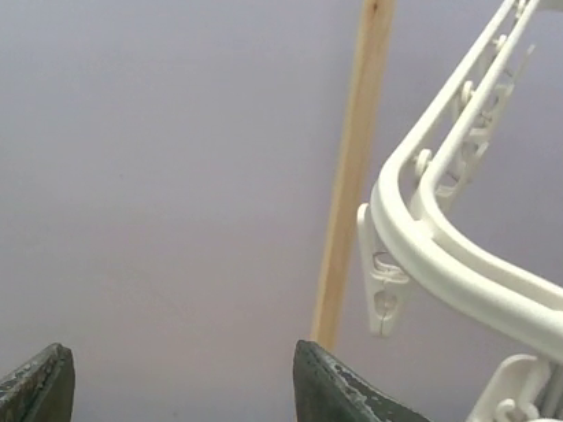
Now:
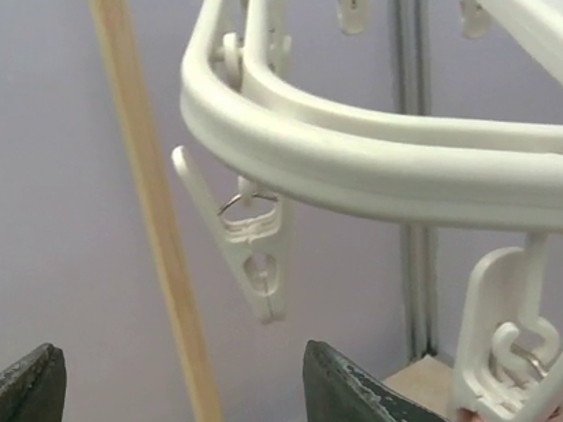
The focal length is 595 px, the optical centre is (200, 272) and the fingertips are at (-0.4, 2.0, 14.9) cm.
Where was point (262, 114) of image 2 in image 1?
[408, 223]
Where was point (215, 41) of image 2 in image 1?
[415, 151]
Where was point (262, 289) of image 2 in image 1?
[381, 314]
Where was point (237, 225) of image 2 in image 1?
[383, 267]
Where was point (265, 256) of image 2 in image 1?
[391, 295]
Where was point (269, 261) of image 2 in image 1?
[393, 298]
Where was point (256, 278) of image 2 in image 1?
[380, 306]
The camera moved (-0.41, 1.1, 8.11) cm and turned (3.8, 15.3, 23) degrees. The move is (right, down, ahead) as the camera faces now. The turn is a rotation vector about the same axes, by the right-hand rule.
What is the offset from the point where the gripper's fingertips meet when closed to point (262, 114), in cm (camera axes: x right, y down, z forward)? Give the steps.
Same point in image 1: (408, 223)
Lens distortion: small
With the camera's turn undone = (408, 223) rotated by (-3.8, -15.3, -23) degrees = (219, 221)
Shift in y = 221 - 114 = 107 px
Pixels from centre = 221 - 272 = -51 px
Depth = (focal length × move down - pixels from centre × move ahead) / shift = (595 × 1.1 - (-51) × 8.11) / 107 = (654.5 - (-413.61)) / 107 = 1068.11 / 107 = 10.0 cm
Right of the camera = (x - centre x) × depth / focal length = (262 - 200) × 10.0 / 595 = 1.0 cm
Down from the camera = (y - centre y) × depth / focal length = (114 - 272) × 10.0 / 595 = -2.7 cm
Offset = (right, down, depth) - fingertips = (1.0, -2.7, 10.0) - (-0.4, 2.0, 14.9) = (1.4, -4.7, -4.9) cm
Would closing now pinch that exact spot? no
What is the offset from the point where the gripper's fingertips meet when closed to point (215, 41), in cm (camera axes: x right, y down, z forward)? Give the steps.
Same point in image 1: (415, 151)
Lens distortion: small
With the camera's turn undone = (415, 151) rotated by (-3.8, -15.3, -23) degrees = (198, 156)
Shift in y = 156 - 41 = 115 px
Pixels from centre = 156 - 272 = -116 px
Depth = (focal length × move down - pixels from centre × move ahead) / shift = (595 × 1.1 - (-116) × 8.11) / 115 = (654.5 - (-940.76)) / 115 = 1595.26 / 115 = 13.9 cm
Right of the camera = (x - centre x) × depth / focal length = (215 - 200) × 13.9 / 595 = 0.4 cm
Down from the camera = (y - centre y) × depth / focal length = (41 - 272) × 13.9 / 595 = -5.4 cm
Offset = (right, down, depth) - fingertips = (0.4, -5.4, 13.9) - (-0.4, 2.0, 14.9) = (0.8, -7.4, -1.0) cm
Would closing now pinch that exact spot? no
